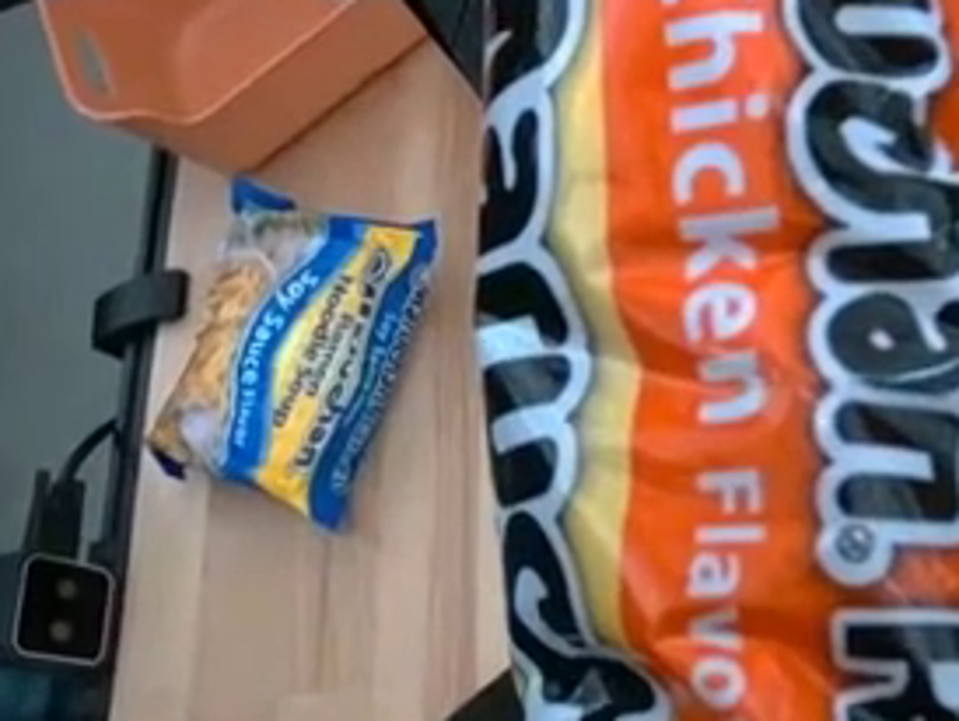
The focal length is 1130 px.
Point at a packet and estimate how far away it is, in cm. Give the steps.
Pixel: (274, 407)
Edges: (248, 482), (338, 214)
Span in pixels = sqrt((338 - 248)^2 + (482 - 214)^2) = 283 px
Actual span ≈ 12.1 cm
Distance from the camera = focal length * actual span / span in pixels = 1130 * 12.1 / 283 = 48.3 cm
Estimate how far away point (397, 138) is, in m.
0.525
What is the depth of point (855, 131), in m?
0.060
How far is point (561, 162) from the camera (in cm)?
6.3
